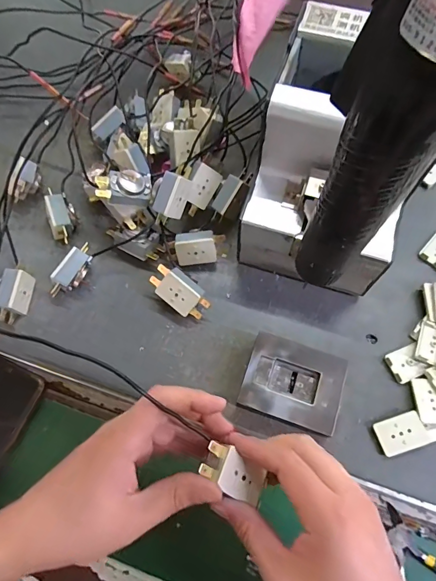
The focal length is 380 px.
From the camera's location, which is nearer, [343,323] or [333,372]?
[333,372]

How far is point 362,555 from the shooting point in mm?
195

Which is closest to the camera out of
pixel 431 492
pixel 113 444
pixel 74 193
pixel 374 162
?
pixel 374 162

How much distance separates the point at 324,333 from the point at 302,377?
0.055 m

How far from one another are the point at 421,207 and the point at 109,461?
1.248 ft

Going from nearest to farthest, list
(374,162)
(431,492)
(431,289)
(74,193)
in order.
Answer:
(374,162), (431,492), (431,289), (74,193)

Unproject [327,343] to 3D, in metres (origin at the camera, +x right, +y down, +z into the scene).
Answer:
(0.103, 0.050, 0.353)

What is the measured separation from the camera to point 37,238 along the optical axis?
40.0 centimetres

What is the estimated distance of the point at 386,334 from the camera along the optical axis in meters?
0.353

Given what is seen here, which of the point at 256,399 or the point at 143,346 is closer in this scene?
the point at 256,399

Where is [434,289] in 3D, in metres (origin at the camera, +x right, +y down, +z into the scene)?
(0.202, -0.001, 0.351)

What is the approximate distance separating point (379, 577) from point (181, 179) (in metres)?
0.311

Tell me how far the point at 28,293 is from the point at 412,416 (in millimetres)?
366

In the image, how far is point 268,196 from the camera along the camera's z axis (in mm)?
325

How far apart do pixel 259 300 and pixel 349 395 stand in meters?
0.119

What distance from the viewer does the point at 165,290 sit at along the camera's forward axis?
1.140 feet

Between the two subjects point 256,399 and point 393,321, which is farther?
point 393,321

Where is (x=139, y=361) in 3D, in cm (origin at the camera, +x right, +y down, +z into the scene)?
(-7.3, 6.6, 34.9)

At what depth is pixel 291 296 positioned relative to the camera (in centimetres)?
36.8

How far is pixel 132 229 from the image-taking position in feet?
1.207

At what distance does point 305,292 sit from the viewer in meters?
0.370

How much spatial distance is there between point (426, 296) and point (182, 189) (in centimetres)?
25.0

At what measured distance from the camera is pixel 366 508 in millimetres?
221
